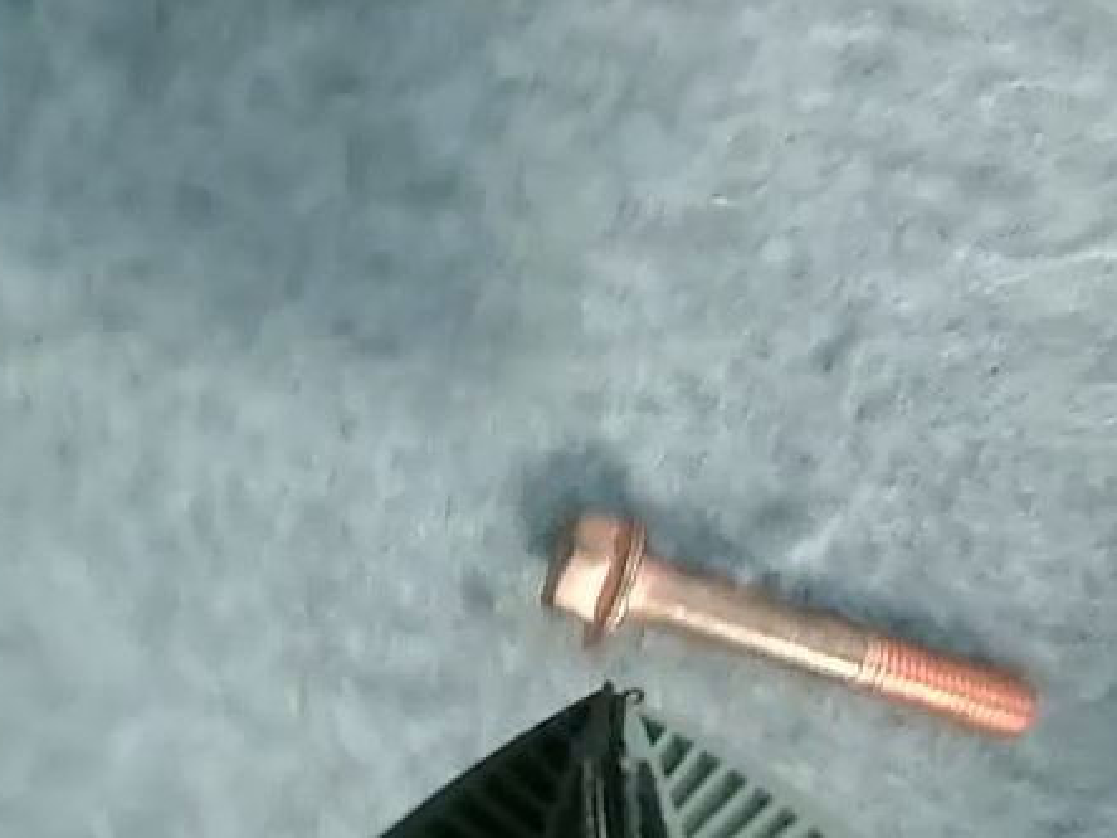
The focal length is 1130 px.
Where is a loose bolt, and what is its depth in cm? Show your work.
Pixel: (776, 627)
Edge pixels: (555, 563), (1036, 701)
Span in pixels = sqrt((1036 - 555)**2 + (701 - 563)**2) = 500 px
Real span ~ 7.7 cm
Depth = focal length * real span / span in pixels = 1130 * 7.7 / 500 = 17.4 cm
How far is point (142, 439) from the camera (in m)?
0.160
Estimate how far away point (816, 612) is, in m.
0.171
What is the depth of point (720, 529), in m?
0.167
